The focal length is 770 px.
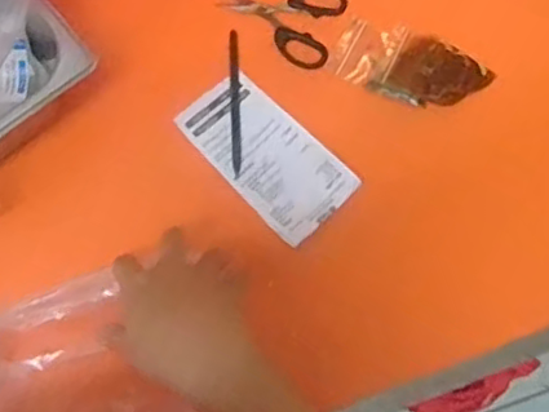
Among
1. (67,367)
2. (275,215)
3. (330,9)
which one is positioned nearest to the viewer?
(67,367)

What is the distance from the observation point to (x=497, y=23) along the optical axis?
0.778 m

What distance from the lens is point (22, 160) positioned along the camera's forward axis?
65.6 cm

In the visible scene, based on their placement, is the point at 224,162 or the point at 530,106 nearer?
the point at 224,162

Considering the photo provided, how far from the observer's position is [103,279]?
0.577 metres

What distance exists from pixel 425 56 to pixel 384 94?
0.057m

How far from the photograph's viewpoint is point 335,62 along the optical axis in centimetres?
71.3

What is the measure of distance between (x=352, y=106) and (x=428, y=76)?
75 millimetres

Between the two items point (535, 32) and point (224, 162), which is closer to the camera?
point (224, 162)

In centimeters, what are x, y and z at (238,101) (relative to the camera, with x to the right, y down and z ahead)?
(-3.3, -9.5, 69.4)

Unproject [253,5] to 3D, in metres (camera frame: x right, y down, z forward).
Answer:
(-0.020, -0.193, 0.731)

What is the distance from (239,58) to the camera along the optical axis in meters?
0.709

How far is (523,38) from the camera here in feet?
2.531

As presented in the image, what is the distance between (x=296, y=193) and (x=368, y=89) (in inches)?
4.89

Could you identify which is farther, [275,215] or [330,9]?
[330,9]

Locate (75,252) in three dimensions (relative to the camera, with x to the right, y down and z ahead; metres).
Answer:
(-0.178, 0.042, 0.674)

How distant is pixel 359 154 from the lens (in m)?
0.695

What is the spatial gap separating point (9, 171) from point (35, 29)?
0.424ft

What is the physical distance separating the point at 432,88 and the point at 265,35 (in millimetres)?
159

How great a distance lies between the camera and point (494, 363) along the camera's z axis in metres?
0.650

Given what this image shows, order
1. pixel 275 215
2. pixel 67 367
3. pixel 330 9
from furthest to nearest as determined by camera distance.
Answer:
1. pixel 330 9
2. pixel 275 215
3. pixel 67 367

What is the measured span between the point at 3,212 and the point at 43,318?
12.1 cm

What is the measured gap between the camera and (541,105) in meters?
0.748
